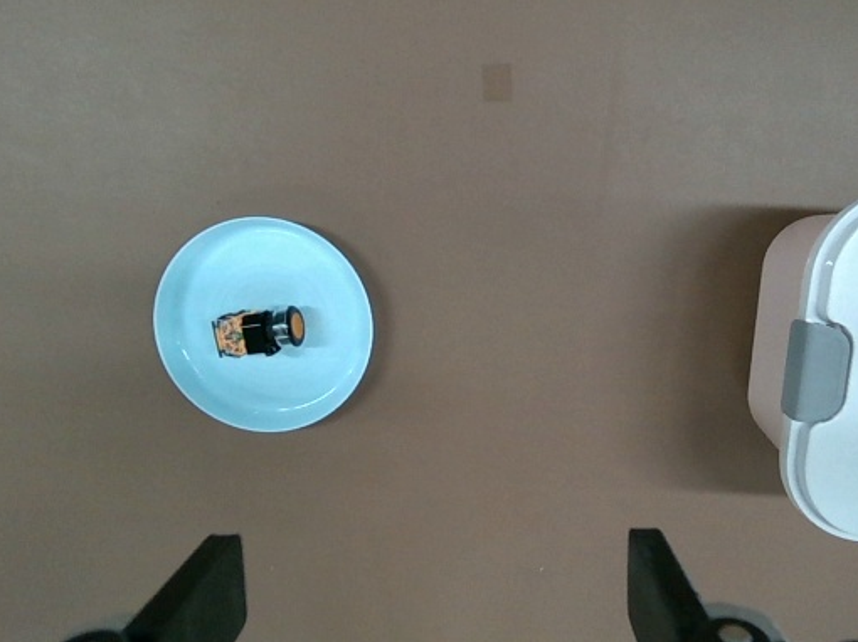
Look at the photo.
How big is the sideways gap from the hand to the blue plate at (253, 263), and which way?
left by 18 cm

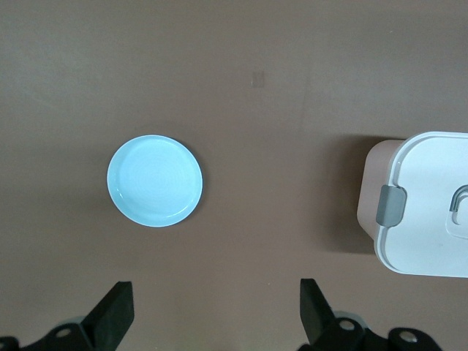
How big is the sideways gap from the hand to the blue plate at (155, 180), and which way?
left by 15 cm

